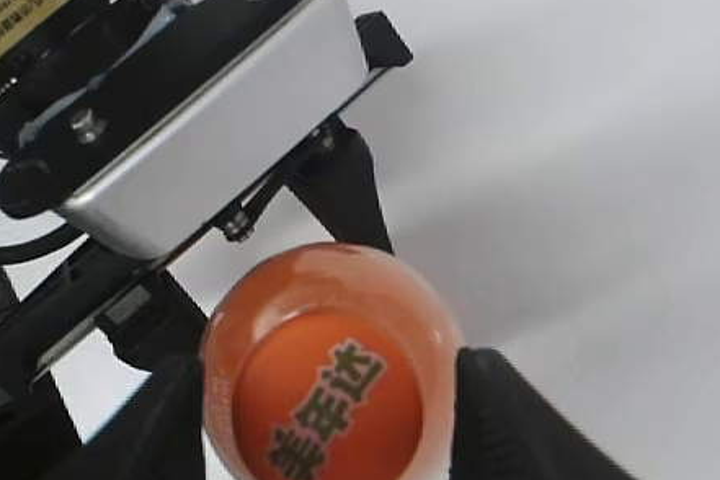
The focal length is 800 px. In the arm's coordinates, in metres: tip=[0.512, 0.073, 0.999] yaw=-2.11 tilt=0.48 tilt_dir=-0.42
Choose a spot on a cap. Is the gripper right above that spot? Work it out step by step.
Cap: at (327, 407)
Spot straight below the gripper: (330, 414)
Offset right in the picture ≈ -0.001 m
Offset up in the picture ≈ 0.002 m
Picture right, in the arm's axes = (cos(yaw), sin(yaw)) = (cos(-2.11), sin(-2.11)) = (-0.513, -0.858)
Picture up, in the arm's axes = (-sin(yaw), cos(yaw)) = (0.858, -0.513)
Move = offset right × picture right + offset up × picture up = -0.001 × (-0.513, -0.858) + 0.002 × (0.858, -0.513) = (0.002, 0.000) m
Goal = tip + move = (0.512, 0.073) + (0.002, 0.000) = (0.514, 0.073) m
Length of the move = √(0.002² + 0.000²) = 0.002 m
Lined up (within 0.02 m)? 0.002 < 0.02, so yes
